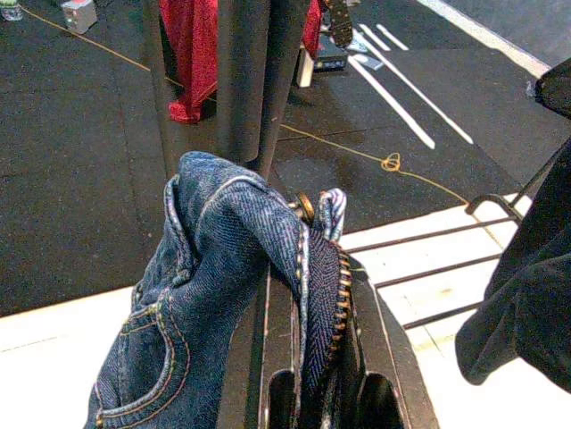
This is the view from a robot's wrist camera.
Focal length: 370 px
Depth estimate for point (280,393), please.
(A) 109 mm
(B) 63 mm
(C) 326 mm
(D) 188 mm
(B) 63 mm

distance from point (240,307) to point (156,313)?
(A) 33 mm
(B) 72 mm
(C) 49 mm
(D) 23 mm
(A) 33 mm

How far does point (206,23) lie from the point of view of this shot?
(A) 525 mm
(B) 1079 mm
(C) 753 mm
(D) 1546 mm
(B) 1079 mm

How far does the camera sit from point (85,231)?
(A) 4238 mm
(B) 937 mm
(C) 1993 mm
(B) 937 mm

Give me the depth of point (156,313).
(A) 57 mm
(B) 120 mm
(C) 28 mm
(B) 120 mm

